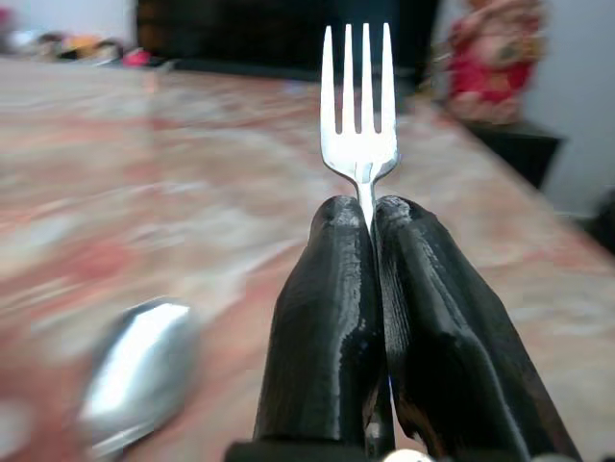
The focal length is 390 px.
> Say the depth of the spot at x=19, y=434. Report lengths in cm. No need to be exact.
about 14 centimetres
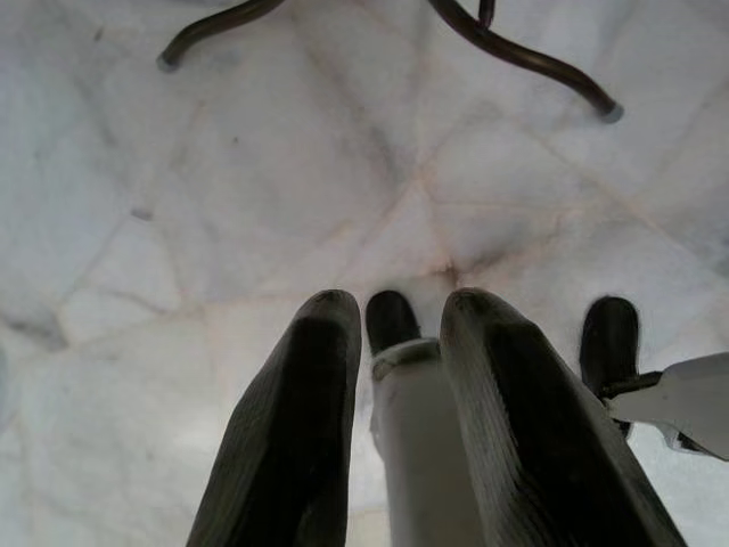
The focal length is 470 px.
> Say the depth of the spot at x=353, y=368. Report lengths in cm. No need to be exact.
about 8 centimetres
